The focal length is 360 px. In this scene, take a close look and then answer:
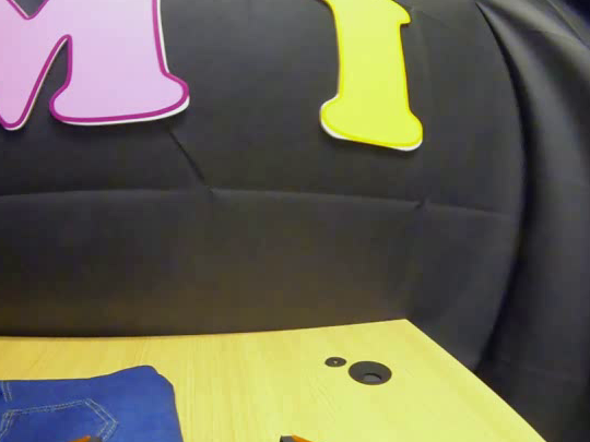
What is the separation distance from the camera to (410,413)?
1.023 ft

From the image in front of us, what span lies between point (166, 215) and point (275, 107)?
19.4cm

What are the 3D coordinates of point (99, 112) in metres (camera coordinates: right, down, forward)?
(-0.199, -0.147, 0.330)

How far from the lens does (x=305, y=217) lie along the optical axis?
1.453 ft

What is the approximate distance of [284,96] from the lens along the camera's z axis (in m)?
0.393

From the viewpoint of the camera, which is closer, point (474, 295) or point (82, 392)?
point (82, 392)

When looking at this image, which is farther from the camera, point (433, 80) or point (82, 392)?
point (433, 80)

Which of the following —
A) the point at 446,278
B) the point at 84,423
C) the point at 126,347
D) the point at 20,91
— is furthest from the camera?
the point at 446,278

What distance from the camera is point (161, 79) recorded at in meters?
0.344

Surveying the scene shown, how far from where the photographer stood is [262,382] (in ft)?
1.171

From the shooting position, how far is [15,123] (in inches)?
11.60

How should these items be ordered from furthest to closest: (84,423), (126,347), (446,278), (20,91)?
(446,278) → (126,347) → (20,91) → (84,423)

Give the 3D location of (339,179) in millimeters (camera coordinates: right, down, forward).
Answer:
(58, -60, 441)

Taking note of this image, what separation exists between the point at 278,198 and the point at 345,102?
16.4cm

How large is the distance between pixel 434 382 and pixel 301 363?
176 mm

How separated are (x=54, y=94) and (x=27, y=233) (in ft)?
0.649

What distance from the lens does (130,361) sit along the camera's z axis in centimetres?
36.7

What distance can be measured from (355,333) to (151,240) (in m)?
0.323

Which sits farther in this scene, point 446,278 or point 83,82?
point 446,278

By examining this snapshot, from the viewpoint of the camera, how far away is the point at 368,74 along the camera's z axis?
0.416 metres

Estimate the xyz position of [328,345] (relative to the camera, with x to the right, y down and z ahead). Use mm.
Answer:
(53, 186, 451)

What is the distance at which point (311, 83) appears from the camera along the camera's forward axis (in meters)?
0.398

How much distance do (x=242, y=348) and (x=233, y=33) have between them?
0.448m
